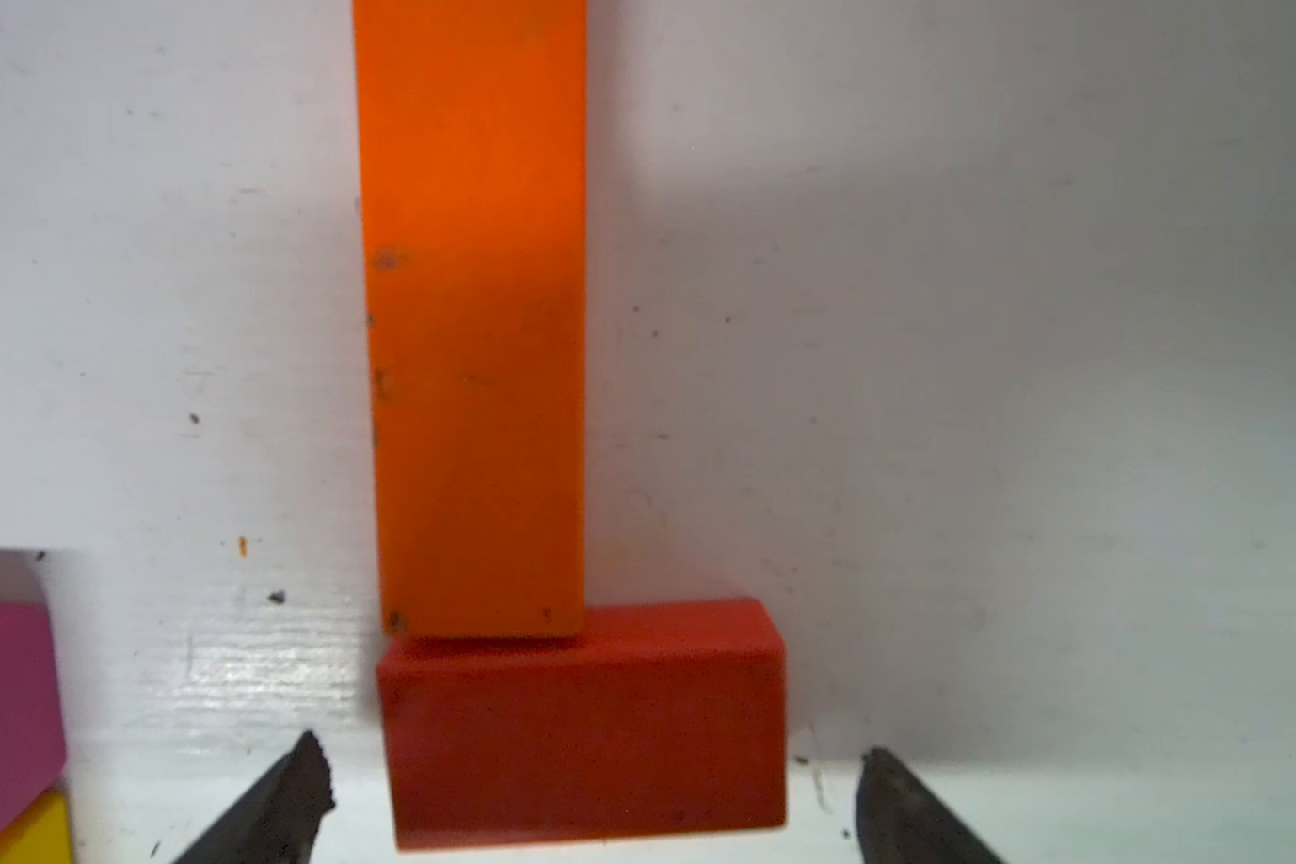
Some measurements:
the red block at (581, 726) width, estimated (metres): 0.029
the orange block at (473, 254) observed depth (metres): 0.084
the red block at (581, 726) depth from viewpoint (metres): 0.093
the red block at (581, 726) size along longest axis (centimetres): 5.9
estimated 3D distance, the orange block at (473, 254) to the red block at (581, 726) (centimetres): 6.5
